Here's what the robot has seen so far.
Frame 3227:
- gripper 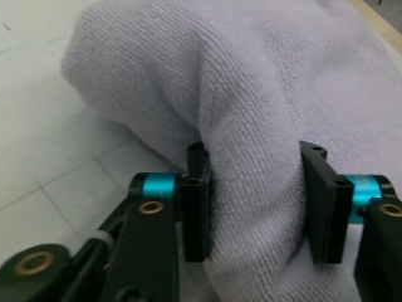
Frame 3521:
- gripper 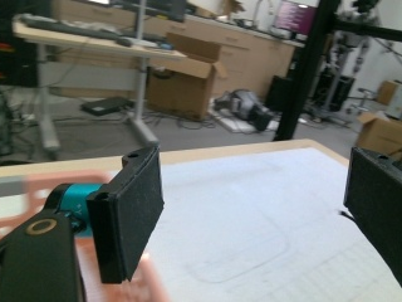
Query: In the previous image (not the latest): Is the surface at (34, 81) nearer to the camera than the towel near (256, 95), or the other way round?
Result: towel near (256, 95)
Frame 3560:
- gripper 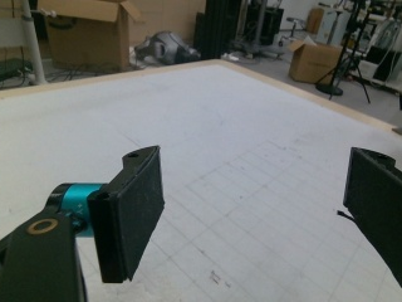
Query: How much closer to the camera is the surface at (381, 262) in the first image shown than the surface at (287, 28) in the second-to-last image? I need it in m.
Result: 3.35
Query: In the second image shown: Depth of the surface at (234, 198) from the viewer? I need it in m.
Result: 0.41
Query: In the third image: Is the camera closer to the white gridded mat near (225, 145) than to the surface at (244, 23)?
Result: Yes.
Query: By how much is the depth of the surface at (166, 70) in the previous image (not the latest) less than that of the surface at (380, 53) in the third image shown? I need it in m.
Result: 0.51
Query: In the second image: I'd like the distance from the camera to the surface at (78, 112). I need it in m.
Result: 2.17
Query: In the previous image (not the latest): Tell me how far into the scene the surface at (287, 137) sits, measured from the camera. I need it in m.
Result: 1.53
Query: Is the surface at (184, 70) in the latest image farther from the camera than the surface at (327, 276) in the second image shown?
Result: Yes.
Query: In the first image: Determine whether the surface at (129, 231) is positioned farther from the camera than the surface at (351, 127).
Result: No.
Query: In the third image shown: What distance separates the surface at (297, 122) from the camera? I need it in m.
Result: 0.40
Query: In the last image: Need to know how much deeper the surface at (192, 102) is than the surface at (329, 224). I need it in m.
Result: 0.18
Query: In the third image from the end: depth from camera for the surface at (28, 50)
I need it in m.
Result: 0.12
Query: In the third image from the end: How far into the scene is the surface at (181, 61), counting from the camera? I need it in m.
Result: 0.07
